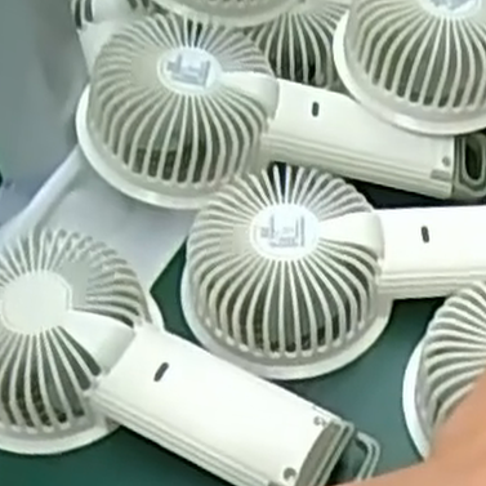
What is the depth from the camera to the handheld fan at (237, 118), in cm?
45.9
